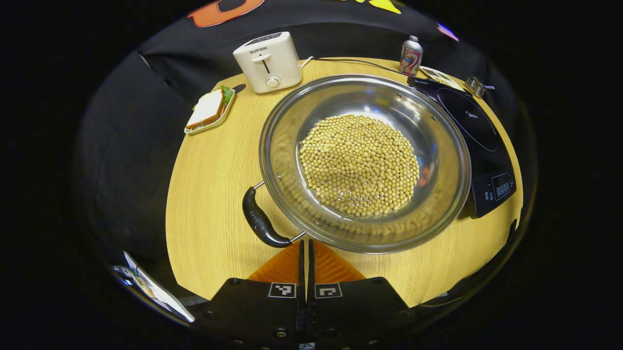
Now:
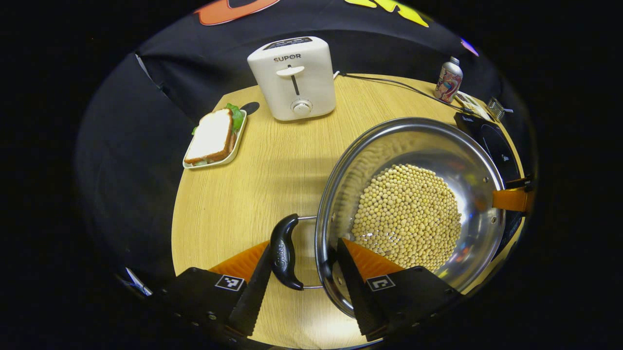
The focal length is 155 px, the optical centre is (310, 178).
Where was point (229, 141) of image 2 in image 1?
[220, 110]
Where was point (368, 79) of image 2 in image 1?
[336, 61]
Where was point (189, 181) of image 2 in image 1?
[188, 143]
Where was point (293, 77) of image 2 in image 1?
[263, 61]
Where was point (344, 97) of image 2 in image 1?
[311, 74]
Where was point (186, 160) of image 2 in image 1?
[187, 126]
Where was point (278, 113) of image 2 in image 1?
[257, 88]
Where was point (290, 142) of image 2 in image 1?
[264, 107]
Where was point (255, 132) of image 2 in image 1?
[240, 103]
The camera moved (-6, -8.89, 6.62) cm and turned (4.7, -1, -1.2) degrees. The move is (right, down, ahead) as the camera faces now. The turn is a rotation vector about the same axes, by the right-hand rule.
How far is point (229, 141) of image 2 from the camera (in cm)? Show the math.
Same point in image 1: (220, 110)
Lens distortion: too large to triangulate
Depth by eye ~ 24.1 cm
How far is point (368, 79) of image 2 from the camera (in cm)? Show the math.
Same point in image 1: (336, 61)
Lens distortion: too large to triangulate
Depth by eye ~ 33.6 cm
